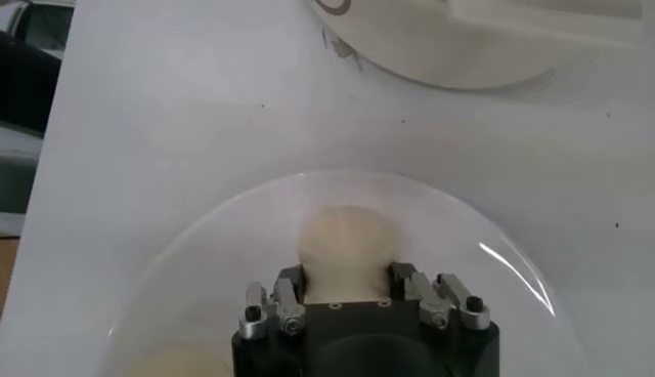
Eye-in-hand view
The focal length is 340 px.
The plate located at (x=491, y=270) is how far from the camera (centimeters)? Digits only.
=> 24.0
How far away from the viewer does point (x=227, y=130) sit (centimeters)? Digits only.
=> 25.9
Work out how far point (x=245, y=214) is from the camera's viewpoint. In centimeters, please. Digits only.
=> 23.2
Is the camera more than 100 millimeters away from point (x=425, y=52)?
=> Yes
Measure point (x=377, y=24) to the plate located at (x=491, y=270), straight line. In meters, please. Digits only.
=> 0.188
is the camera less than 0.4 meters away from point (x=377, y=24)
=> Yes
